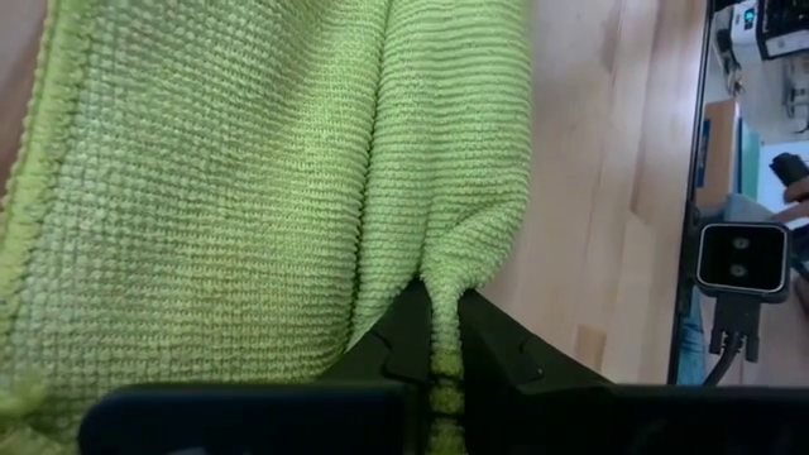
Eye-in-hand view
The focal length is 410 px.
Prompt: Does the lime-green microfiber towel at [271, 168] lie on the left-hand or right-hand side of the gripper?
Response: left

